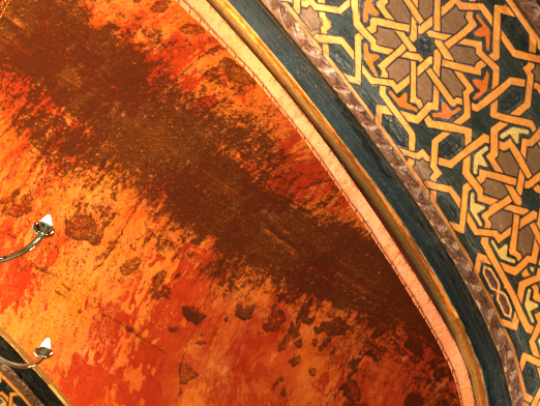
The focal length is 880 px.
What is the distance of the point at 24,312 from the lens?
488 centimetres

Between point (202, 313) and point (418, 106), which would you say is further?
point (202, 313)

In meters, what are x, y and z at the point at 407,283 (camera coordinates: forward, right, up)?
(3.53, 0.54, -0.32)

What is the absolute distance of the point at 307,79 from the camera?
357cm

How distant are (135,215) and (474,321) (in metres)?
2.51

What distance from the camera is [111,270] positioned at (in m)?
5.23

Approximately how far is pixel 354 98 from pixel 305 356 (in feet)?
8.74

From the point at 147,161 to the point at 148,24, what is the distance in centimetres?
80

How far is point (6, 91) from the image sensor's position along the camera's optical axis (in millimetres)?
4994

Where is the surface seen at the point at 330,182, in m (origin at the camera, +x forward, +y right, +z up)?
(5.42, 0.36, 0.12)

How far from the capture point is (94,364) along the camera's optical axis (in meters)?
4.96

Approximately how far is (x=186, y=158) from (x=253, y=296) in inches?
37.5

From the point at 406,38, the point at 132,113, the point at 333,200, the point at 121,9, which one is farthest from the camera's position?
the point at 333,200

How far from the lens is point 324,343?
5835 mm

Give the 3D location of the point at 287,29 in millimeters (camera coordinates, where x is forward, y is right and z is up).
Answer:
(3535, 63, 655)

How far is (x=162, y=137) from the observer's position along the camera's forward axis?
5.23 m

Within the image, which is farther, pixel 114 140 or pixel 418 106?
pixel 114 140

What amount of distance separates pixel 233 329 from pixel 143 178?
105 centimetres

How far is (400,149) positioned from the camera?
347 cm

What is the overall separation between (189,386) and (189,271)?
678 mm

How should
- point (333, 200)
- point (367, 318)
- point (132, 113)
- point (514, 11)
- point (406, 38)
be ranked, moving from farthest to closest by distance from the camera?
point (367, 318) → point (333, 200) → point (132, 113) → point (406, 38) → point (514, 11)

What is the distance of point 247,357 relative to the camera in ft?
18.3

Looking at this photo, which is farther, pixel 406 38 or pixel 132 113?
pixel 132 113
